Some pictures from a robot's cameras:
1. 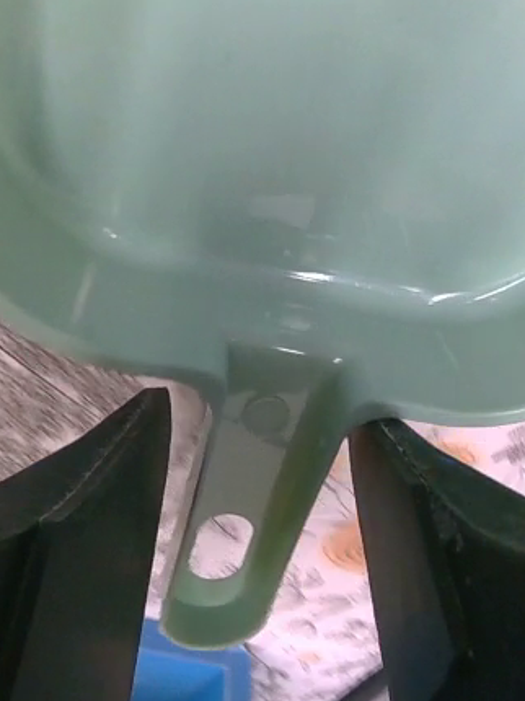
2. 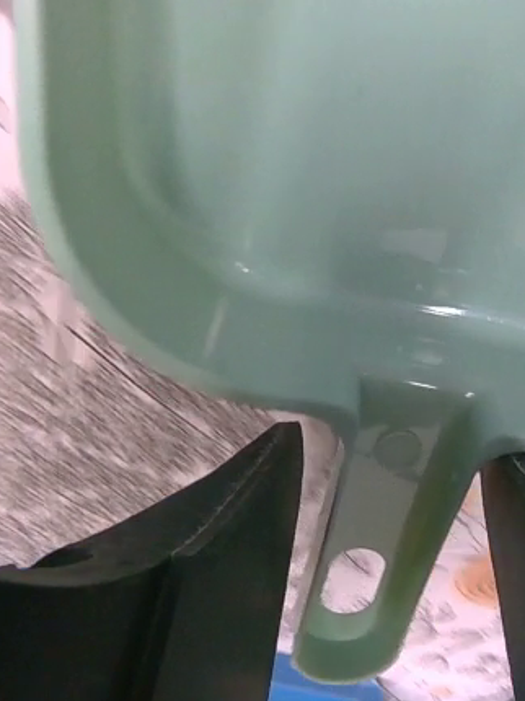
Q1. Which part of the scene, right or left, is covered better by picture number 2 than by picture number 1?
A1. Left

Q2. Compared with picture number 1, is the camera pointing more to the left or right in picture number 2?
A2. Left

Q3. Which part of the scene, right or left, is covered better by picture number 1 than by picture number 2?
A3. Right

